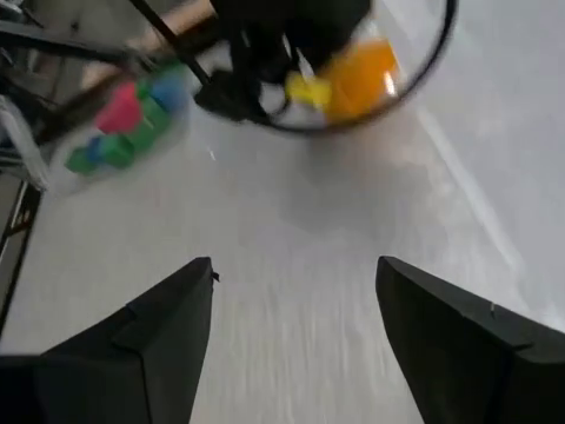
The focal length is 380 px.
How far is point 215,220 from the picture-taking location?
37.3 cm

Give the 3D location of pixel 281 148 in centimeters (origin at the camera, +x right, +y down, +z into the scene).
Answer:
(-0.1, -6.3, 38.4)

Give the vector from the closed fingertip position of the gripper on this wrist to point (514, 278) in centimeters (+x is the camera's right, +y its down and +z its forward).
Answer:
(13.8, 2.2, 13.1)

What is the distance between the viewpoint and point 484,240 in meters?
0.260

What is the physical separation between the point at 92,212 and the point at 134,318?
0.461 m

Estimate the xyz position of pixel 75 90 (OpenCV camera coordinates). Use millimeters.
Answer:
(-343, -202, 610)

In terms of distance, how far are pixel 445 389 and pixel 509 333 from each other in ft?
0.062

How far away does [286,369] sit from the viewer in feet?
0.887

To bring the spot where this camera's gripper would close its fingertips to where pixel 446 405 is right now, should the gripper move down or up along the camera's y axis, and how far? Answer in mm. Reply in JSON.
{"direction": "down", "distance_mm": 20}

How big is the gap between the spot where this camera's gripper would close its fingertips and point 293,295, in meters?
0.193

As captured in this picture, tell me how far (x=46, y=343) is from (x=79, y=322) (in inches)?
1.86

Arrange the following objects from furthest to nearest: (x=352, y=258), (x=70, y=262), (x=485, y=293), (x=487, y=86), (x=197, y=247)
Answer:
(x=70, y=262) > (x=197, y=247) > (x=487, y=86) > (x=352, y=258) > (x=485, y=293)

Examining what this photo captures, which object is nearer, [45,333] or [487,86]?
[487,86]

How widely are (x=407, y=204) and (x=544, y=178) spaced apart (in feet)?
0.284

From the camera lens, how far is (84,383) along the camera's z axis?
0.040m

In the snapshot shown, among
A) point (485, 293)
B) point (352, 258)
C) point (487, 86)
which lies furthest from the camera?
point (487, 86)

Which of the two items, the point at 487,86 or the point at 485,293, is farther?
the point at 487,86

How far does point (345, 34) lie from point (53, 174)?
50.3 cm

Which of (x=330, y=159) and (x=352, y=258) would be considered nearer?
(x=352, y=258)

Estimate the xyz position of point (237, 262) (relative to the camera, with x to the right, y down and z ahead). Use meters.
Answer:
(-0.041, 0.044, 0.337)

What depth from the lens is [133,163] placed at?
1.603 feet

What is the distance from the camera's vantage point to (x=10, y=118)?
54.2 centimetres

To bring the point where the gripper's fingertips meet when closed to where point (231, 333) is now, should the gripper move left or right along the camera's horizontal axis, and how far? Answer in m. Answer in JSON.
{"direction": "left", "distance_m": 0.044}

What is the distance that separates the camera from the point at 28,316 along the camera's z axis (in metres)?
0.424

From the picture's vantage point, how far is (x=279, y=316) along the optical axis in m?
0.293

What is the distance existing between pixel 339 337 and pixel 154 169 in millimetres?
310

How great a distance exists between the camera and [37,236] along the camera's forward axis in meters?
0.503
